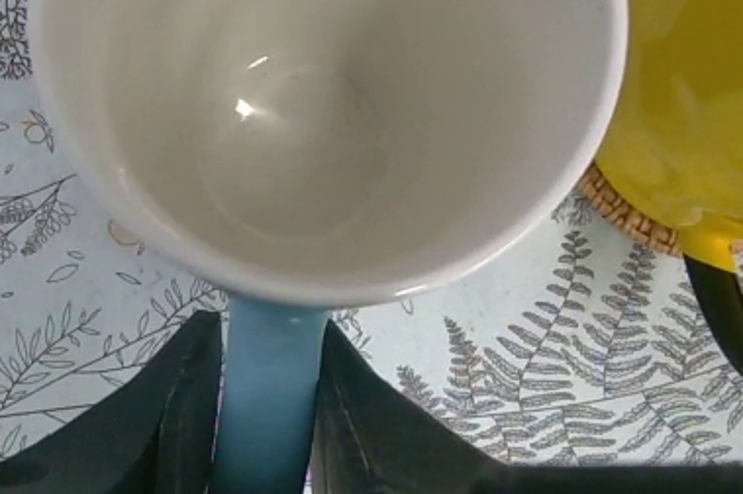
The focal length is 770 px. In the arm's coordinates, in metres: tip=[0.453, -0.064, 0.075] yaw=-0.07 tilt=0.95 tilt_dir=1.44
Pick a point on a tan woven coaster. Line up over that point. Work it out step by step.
Tan woven coaster: pixel (614, 208)
Where the gripper would land: (258, 329)
Offset right in the image ≈ 0.103 m
Offset up in the image ≈ 0.030 m
Image right, in the arm's axes = (cos(yaw), sin(yaw)) = (cos(-0.07), sin(-0.07)) = (0.998, -0.070)
Image up, in the arm's axes = (-sin(yaw), cos(yaw)) = (0.070, 0.998)
Move = offset right × image right + offset up × image up = 0.103 × (0.998, -0.070) + 0.030 × (0.070, 0.998) = (0.105, 0.023) m
Goal = tip + move = (0.453, -0.064) + (0.105, 0.023) = (0.558, -0.041) m
Distance to move = √(0.105² + 0.023²) = 0.107 m
Already lined up (within 0.02 m)? 0.107 ≥ 0.02, so no
